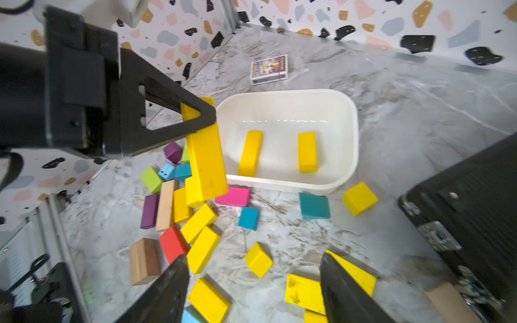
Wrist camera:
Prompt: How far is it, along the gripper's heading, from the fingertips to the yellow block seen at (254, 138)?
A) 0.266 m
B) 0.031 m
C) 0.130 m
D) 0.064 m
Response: A

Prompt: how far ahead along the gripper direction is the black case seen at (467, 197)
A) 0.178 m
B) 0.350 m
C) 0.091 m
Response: C

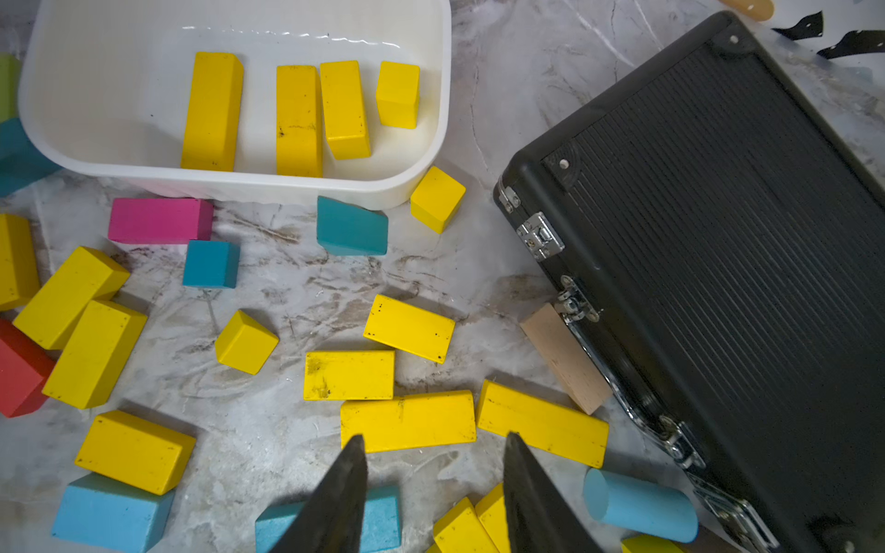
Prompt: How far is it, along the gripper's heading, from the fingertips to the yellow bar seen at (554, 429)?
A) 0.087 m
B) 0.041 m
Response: A

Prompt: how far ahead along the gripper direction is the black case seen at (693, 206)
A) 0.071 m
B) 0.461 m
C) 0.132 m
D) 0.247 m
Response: C

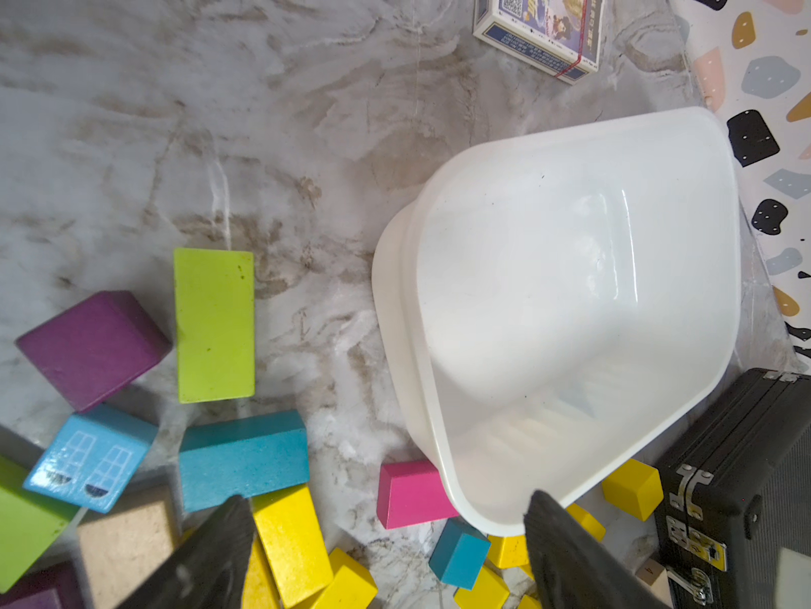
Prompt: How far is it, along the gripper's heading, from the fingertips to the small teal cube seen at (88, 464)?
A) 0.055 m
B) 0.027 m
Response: B

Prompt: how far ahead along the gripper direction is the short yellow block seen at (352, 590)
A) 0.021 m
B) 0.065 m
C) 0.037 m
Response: C

